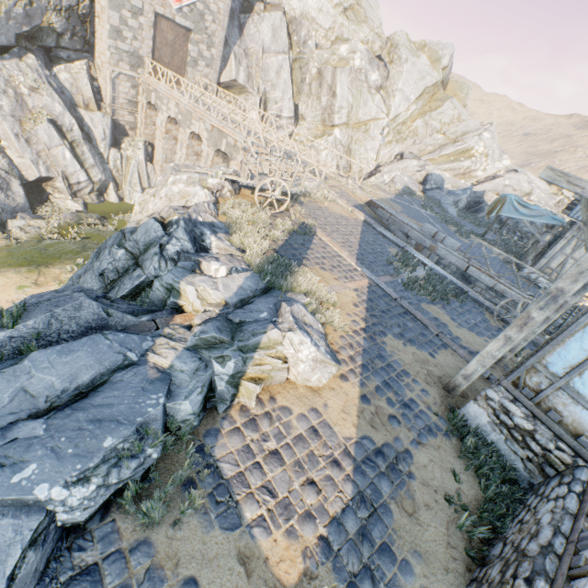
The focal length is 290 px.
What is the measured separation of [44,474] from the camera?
2.56 meters

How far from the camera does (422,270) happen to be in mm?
11094

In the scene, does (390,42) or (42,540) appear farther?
(390,42)

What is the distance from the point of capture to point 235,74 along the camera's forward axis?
89.0 feet

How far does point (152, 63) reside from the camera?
22.5 m

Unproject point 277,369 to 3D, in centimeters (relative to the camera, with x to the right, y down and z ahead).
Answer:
(-26, 118, 456)

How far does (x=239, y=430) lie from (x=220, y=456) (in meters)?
0.40

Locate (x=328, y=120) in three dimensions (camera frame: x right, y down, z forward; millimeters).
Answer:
(3607, -18132, 30781)

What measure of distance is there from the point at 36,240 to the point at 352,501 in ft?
66.1

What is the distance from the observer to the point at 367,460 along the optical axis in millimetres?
4195

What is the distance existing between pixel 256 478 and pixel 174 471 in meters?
0.95

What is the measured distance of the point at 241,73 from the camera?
1081 inches

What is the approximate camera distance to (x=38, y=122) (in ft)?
59.9

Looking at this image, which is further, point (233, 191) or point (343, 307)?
point (233, 191)

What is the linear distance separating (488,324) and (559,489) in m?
6.32

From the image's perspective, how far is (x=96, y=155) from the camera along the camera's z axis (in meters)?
21.3

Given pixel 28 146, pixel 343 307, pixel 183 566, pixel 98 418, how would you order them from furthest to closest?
pixel 28 146, pixel 343 307, pixel 98 418, pixel 183 566

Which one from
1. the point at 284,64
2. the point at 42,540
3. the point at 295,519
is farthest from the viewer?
the point at 284,64

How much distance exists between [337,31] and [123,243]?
116ft

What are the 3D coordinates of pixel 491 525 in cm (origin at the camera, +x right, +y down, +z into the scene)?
(254, 299, 379)

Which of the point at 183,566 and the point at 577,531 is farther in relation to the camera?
the point at 577,531

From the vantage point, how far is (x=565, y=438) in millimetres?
4453

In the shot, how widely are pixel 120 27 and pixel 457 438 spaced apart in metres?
29.2
